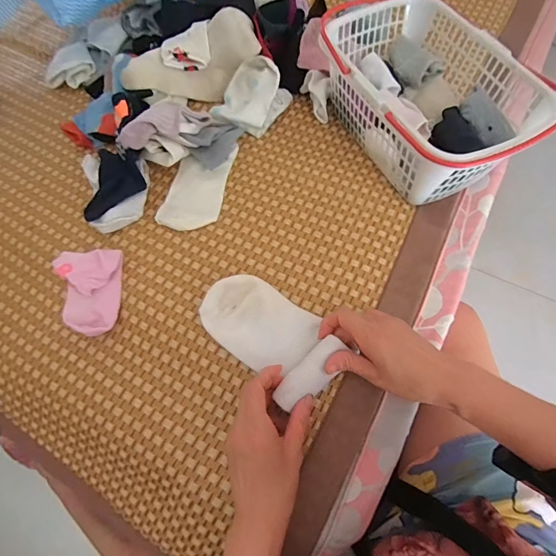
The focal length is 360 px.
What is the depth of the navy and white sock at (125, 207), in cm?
47.9
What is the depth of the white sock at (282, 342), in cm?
38.9
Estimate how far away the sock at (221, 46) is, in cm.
54.4
